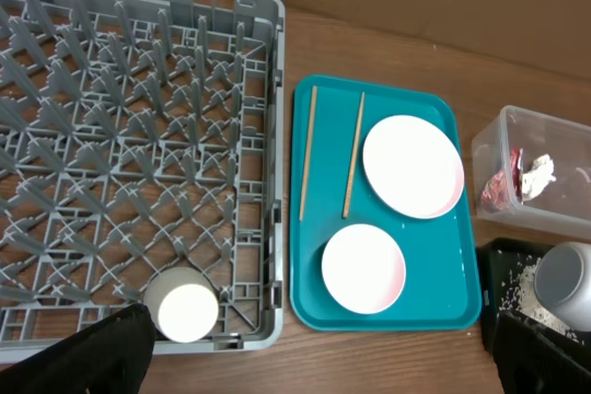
The side-to-side move that centers the gripper on the round pale pink plate at column 363, row 267 is 5.5 cm to the right.
